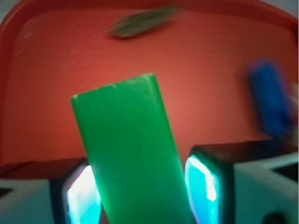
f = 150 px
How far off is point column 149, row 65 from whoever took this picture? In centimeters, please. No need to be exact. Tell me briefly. In camera coordinates, point column 149, row 65 has a depth of 15 cm.
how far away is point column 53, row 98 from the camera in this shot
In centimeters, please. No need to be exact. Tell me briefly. Point column 53, row 98 lies at roughly 14 cm from the camera.
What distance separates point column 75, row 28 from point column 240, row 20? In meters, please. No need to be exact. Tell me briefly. Measured in 3D, the distance from point column 75, row 28 to point column 240, row 20 is 0.17 m.
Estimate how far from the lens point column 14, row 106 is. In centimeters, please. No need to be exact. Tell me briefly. The camera is separated from point column 14, row 106 by 14 cm.
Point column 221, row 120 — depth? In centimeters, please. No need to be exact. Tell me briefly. The depth of point column 221, row 120 is 14 cm.
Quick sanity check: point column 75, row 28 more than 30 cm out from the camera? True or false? false
